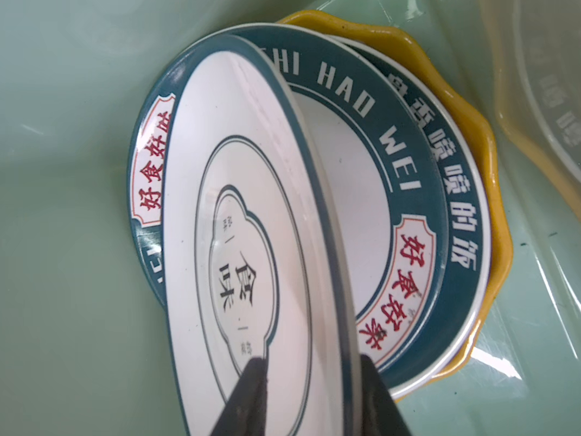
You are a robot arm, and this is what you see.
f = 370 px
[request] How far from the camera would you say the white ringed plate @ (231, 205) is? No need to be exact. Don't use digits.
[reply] Fifteen centimetres.
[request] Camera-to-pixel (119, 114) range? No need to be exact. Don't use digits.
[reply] Twenty-one centimetres.
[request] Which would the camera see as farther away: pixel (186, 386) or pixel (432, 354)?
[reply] Pixel (186, 386).
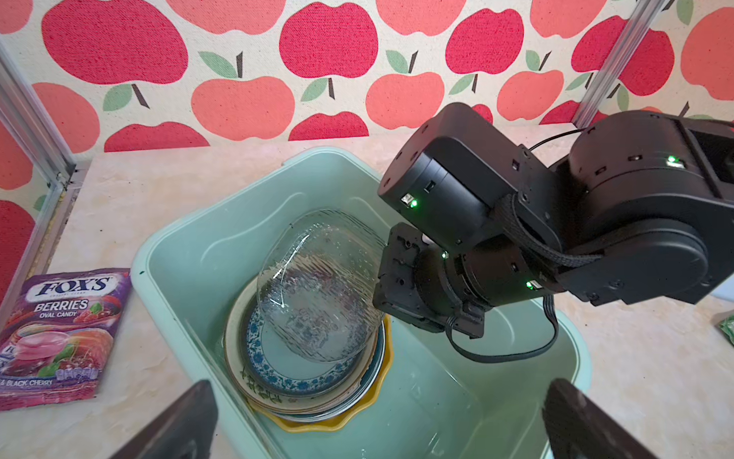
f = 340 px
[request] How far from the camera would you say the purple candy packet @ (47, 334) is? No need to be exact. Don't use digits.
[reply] Forty-two centimetres.
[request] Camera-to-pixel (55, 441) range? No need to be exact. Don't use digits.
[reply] Thirty-nine centimetres.
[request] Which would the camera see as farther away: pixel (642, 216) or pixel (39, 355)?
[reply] Pixel (39, 355).
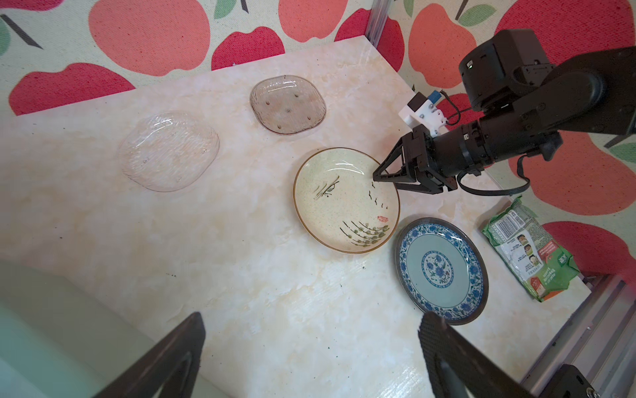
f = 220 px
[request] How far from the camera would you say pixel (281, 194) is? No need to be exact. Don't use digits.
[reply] Thirty-eight centimetres.
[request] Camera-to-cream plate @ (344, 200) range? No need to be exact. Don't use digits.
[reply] Thirty-nine centimetres.
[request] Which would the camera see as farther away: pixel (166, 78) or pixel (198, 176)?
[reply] Pixel (166, 78).
